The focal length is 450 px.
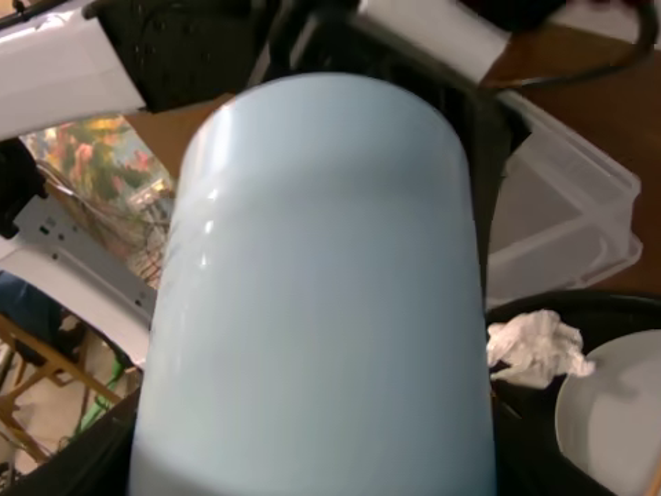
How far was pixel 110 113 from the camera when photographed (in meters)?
0.258

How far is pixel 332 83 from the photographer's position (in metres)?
0.086

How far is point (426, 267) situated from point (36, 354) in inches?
99.30

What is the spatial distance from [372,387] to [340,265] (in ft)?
0.064

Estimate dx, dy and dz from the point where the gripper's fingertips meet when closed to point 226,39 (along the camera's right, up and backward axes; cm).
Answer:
(-4.3, 13.5, -11.6)

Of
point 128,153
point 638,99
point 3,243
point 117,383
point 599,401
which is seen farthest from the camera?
point 128,153

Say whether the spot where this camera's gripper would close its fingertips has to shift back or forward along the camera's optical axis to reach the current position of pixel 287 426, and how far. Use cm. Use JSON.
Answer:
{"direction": "back", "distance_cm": 3.1}

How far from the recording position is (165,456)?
0.065 meters

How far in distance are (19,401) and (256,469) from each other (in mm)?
2785

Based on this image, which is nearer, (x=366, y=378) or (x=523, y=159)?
(x=366, y=378)

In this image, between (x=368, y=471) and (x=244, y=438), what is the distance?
0.060 ft

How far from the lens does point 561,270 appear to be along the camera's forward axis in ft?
1.644

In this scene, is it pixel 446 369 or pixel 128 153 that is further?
pixel 128 153

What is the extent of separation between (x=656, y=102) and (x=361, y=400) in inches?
29.92

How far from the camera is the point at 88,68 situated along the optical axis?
23.6cm

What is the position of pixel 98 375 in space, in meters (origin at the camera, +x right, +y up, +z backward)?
(-1.206, -0.662, -2.230)

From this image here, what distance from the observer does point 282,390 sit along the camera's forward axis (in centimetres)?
6.6

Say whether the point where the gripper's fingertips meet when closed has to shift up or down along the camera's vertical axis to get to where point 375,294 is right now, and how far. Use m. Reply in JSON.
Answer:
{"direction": "up", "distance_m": 0.027}

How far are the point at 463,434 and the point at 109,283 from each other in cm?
39.1

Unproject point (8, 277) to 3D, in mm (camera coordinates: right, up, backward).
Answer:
(-1298, -120, -1699)

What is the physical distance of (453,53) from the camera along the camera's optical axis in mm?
152

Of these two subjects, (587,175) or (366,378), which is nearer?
(366,378)

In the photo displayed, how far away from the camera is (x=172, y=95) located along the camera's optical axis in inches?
9.19

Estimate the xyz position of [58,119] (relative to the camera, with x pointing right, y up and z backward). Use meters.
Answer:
(-0.167, 0.079, -0.261)

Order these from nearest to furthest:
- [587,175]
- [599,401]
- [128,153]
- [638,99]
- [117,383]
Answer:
[599,401]
[587,175]
[638,99]
[117,383]
[128,153]

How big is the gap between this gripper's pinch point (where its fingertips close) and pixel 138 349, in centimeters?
39.1

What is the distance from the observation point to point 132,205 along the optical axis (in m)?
2.896
